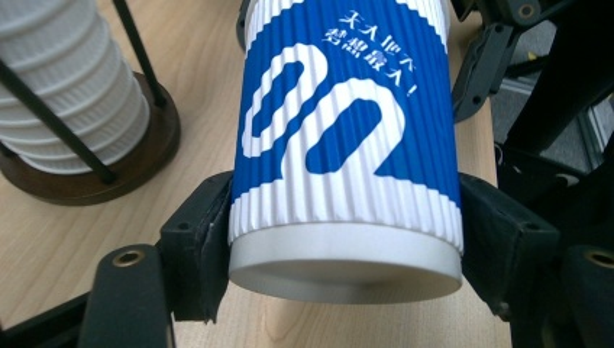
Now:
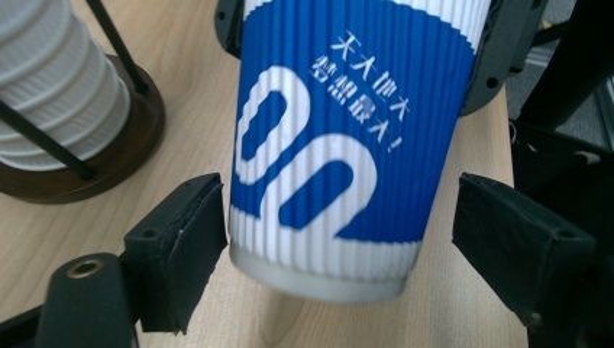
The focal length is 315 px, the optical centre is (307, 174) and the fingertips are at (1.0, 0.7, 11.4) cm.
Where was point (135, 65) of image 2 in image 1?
[156, 80]
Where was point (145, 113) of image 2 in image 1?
[163, 125]
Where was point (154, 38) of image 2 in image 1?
[171, 57]
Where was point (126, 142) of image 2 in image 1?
[145, 151]
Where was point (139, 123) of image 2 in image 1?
[157, 134]
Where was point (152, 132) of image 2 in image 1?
[169, 142]
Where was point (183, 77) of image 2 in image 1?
[197, 93]
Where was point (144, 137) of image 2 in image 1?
[161, 146]
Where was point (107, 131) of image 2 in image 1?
[129, 140]
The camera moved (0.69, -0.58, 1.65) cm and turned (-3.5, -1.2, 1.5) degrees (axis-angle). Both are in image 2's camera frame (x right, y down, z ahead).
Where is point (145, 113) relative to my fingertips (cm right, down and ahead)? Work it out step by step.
Match in image 1: (163, 125)
Lens distortion: small
With the camera's turn undone = (163, 125) rotated by (3.5, 1.2, -1.5) degrees = (168, 109)
Parallax in x = 168 − 145 = 23 px
Pixels from centre = 168 − 307 = -139 px
Depth = (focal length × move right − pixels from centre × move ahead) / parallax = (315 × 0.69 − (-139) × 1.65) / 23 = (217.35 − (-229.35)) / 23 = 446.7 / 23 = 19.4 cm
Right of the camera = (x − centre x) × depth / focal length = (145 − 307) × 19.4 / 315 = -10.0 cm
Down from the camera = (y − centre y) × depth / focal length = (113 − 174) × 19.4 / 315 = -3.8 cm
From the fingertips = (right, down, depth) − fingertips = (-10.0, -3.8, 19.4) − (1.0, 0.7, 11.4) = (-11.0, -4.5, 8.0) cm
Between the fingers? no
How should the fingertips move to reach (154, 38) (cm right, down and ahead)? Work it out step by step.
Match in image 1: (171, 57)
Lens distortion: small
With the camera's turn undone = (171, 57) rotated by (3.5, 1.2, -1.5) degrees = (172, 39)
Parallax in x = 172 − 154 = 18 px
Pixels from centre = 172 − 307 = -135 px
Depth = (focal length × move right − pixels from centre × move ahead) / parallax = (315 × 0.69 − (-135) × 1.65) / 18 = (217.35 − (-222.75)) / 18 = 440.1 / 18 = 24.5 cm
Right of the camera ≈ -12.0 cm
Down from the camera ≈ -10.6 cm
From the fingertips = (right, down, depth) − fingertips = (-12.0, -10.6, 24.5) − (1.0, 0.7, 11.4) = (-13.0, -11.3, 13.1) cm
Between the fingers? no
